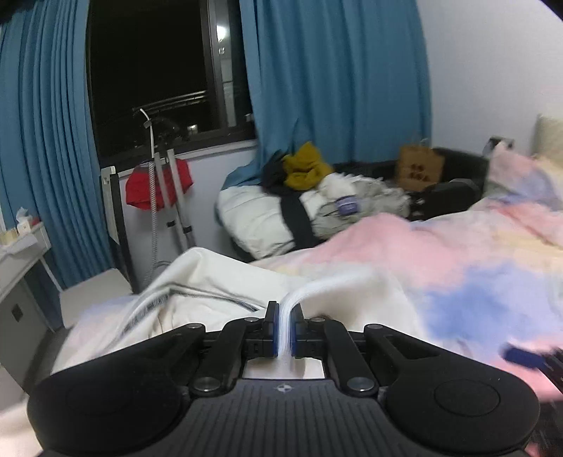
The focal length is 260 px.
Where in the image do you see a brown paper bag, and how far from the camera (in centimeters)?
[419,169], 147.8 centimeters

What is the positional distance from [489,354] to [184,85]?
6.330 feet

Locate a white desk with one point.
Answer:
[21,253]

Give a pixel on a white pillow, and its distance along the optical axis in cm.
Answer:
(253,218), 116.1 cm

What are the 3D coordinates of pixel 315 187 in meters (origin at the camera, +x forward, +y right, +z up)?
(1.231, 0.157, 0.276)

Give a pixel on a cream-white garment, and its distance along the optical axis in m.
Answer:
(218, 278), 0.551 m

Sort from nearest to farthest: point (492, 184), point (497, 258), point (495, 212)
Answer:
point (497, 258), point (495, 212), point (492, 184)

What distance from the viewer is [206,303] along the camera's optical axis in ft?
1.665

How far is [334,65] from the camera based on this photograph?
4.317 ft

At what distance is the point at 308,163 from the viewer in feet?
4.165

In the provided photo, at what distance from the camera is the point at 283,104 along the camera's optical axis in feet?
4.527

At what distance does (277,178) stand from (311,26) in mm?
1037

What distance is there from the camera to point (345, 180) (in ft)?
3.889

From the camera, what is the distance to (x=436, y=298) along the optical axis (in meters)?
0.471

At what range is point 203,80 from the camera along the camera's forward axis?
1422 mm

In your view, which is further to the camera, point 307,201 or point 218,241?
point 218,241

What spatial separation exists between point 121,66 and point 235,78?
2.672 feet

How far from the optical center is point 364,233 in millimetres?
688

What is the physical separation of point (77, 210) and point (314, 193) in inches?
57.49

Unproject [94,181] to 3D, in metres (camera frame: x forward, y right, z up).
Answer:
(1.284, -1.155, 0.395)

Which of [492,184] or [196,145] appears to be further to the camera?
[196,145]
